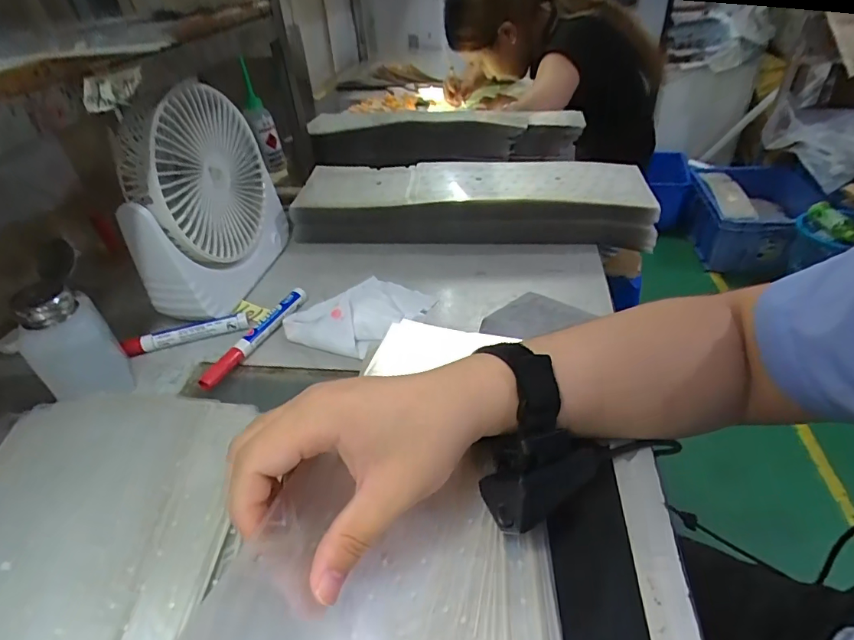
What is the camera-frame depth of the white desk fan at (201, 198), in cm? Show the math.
Edge pixels: (143, 106), (230, 313)
Actual size across the line of sight ≈ 22.9 cm
Apparent size = √((230 - 143)² + (313 - 106)²) = 225 px
Focal length ≈ 460 px
Depth = focal length · actual size / apparent size = 460 · 22.9 / 225 = 46.8 cm
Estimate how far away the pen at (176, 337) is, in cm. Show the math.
Edge pixels: (122, 349), (247, 319)
Actual size across the line of sight ≈ 12.5 cm
Apparent size = √((247 - 122)² + (349 - 319)²) = 129 px
Depth = focal length · actual size / apparent size = 460 · 12.5 / 129 = 44.6 cm
